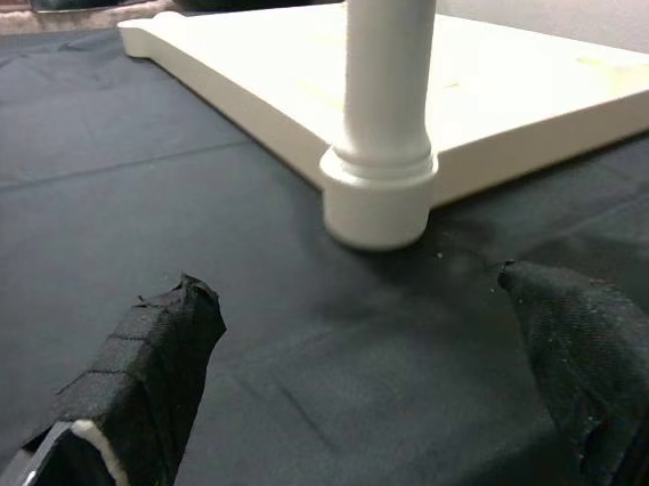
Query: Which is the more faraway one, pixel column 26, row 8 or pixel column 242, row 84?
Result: pixel column 26, row 8
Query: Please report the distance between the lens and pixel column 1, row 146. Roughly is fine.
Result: 310 millimeters
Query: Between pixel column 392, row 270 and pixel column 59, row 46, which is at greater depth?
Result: pixel column 59, row 46
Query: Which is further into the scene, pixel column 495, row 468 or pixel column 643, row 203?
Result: pixel column 643, row 203
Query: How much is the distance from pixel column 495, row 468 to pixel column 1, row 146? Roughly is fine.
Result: 345 millimeters
